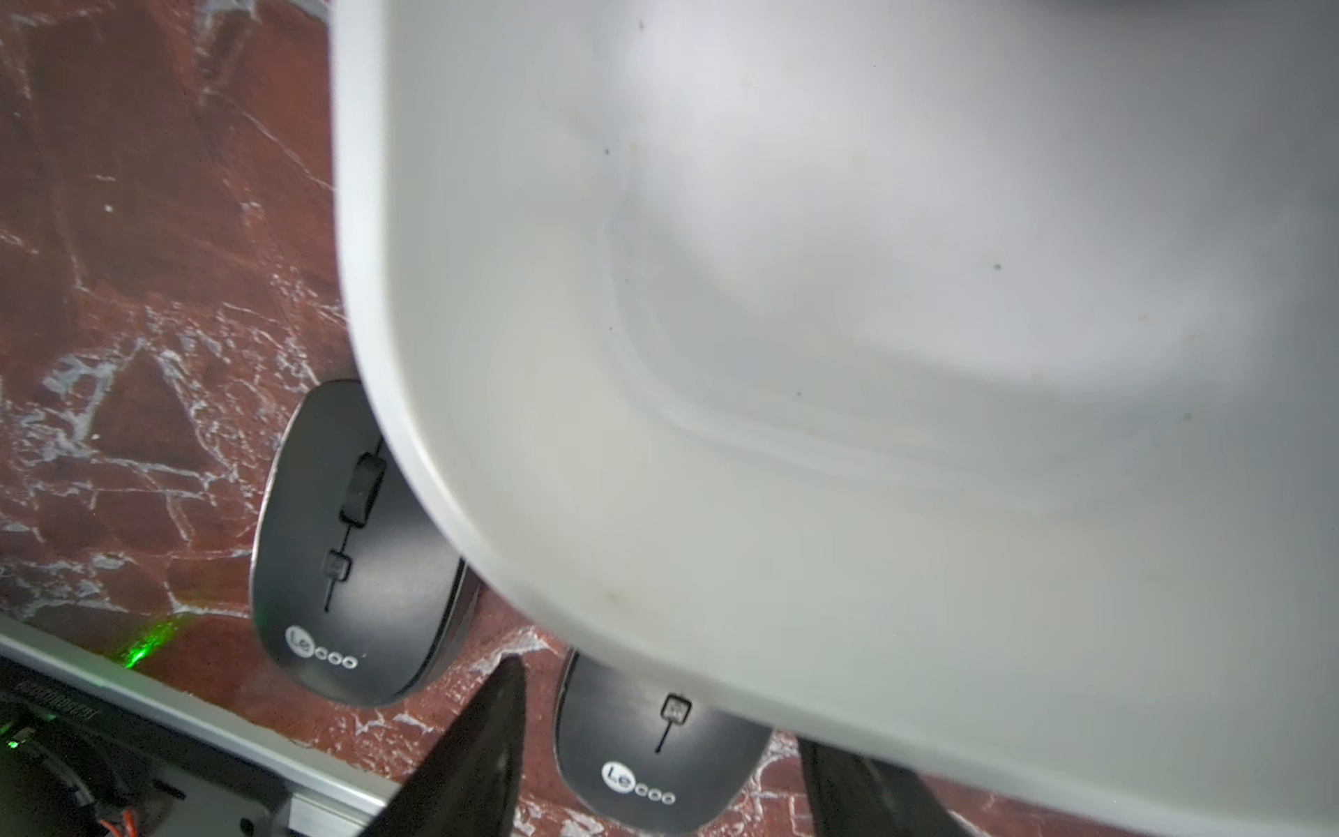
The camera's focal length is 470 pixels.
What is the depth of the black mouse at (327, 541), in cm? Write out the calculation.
Actual span: about 6.8 cm
Endpoints: (276, 456), (416, 688)
Apparent span = sqrt((416 - 276)^2 + (688 - 456)^2) = 271 px
Depth = focal length * actual span / apparent span = 470 * 6.8 / 271 = 11.8 cm
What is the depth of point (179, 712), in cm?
18.9
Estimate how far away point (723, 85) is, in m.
0.098
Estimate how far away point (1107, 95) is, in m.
0.090
